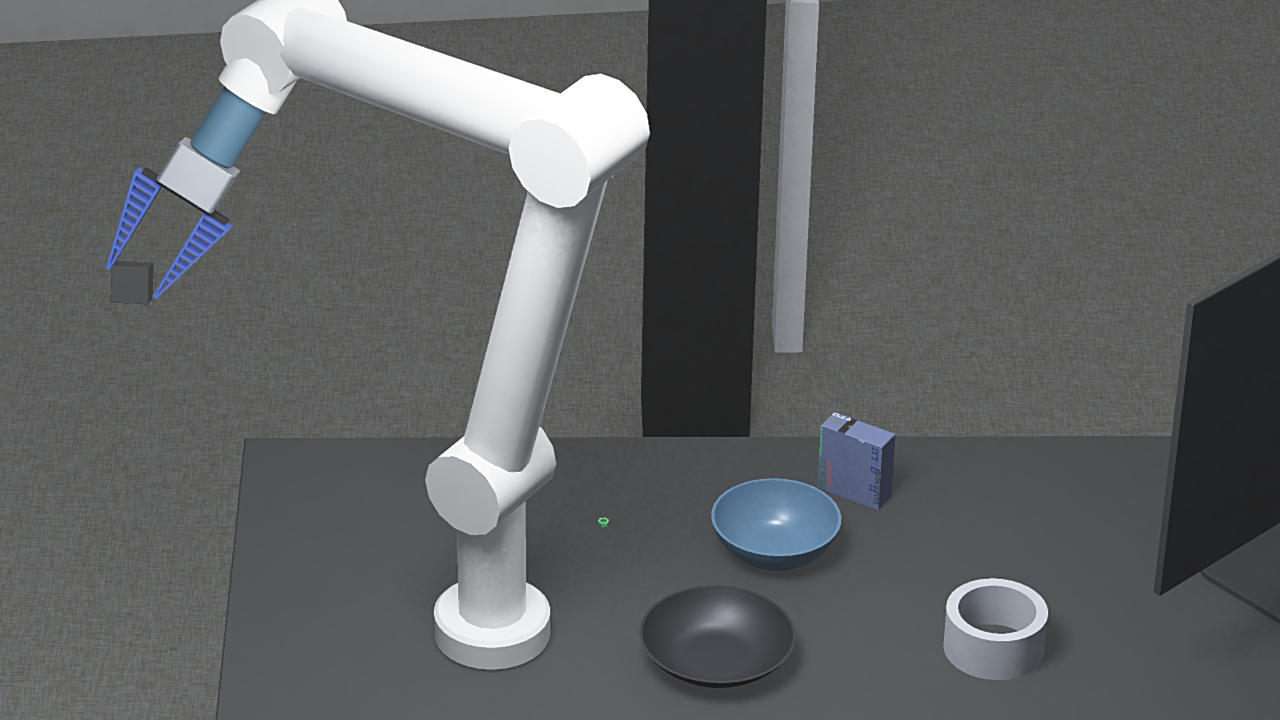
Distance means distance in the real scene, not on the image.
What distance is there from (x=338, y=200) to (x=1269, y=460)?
246.6 cm

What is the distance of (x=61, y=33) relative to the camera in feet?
20.48

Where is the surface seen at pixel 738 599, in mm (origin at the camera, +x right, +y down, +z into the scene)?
(97, 235, 3731)

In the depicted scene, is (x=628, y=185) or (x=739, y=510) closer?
(x=739, y=510)

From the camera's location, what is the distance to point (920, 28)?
632.7 cm

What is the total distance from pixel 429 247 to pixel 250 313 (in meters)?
0.32

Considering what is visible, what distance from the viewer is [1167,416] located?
540.6cm

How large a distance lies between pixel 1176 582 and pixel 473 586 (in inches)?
26.47

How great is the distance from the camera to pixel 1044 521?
3.89 m

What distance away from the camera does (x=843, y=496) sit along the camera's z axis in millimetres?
3913

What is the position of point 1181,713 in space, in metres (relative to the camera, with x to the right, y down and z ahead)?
(0.517, 0.338, 3.635)

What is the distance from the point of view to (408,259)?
5.71m

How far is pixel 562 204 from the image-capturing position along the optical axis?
3.32m

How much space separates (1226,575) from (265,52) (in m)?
1.08

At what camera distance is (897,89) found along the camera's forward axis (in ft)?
20.21

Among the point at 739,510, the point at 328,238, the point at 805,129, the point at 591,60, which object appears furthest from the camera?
the point at 591,60

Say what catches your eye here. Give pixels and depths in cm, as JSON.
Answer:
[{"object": "box", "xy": [856, 461], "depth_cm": 388.0}]

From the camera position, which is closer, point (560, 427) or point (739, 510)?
point (739, 510)
